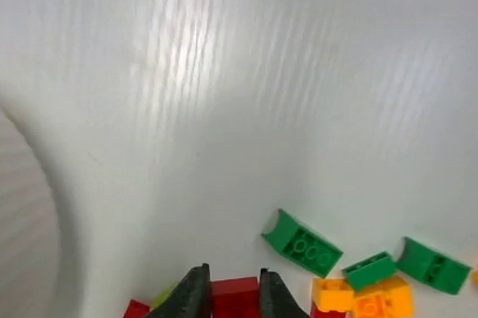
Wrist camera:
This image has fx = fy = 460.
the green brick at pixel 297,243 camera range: 20.4 centimetres
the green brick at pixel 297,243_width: 1.6 centimetres
